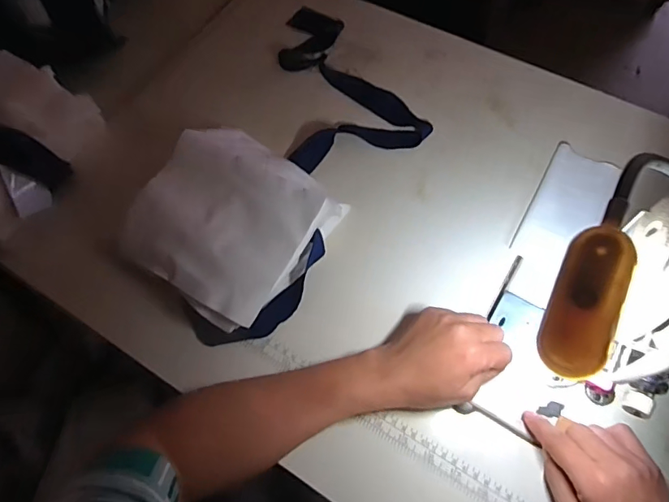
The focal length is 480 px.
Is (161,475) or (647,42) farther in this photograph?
(647,42)

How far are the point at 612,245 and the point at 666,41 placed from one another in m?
1.816

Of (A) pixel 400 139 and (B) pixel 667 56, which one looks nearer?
(A) pixel 400 139

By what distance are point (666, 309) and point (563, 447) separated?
16.7 cm

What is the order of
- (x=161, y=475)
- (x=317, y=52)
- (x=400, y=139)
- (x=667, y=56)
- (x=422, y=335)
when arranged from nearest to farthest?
(x=161, y=475) → (x=422, y=335) → (x=400, y=139) → (x=317, y=52) → (x=667, y=56)

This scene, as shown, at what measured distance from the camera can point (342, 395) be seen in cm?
40.2

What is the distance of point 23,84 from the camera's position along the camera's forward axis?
49.8 centimetres

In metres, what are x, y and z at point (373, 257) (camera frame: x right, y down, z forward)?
(0.040, 0.006, 0.487)

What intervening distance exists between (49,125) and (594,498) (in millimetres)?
614

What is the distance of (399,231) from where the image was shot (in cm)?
49.6

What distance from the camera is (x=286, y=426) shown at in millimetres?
405

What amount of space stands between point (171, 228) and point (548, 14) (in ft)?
5.528

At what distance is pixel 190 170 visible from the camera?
1.608 feet

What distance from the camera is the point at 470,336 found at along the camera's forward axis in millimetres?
388

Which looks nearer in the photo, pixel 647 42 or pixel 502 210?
pixel 502 210

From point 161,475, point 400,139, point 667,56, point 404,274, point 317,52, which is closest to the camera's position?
point 161,475

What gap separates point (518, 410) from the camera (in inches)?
16.66

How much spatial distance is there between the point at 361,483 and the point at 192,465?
383 millimetres

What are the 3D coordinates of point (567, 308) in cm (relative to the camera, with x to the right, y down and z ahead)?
(11.6, 2.8, 23.2)

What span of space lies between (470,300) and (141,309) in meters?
0.323

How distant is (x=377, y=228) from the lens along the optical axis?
1.638 ft

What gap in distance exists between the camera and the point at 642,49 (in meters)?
1.571

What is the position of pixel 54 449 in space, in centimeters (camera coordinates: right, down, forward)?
(-43.1, 30.6, 75.2)
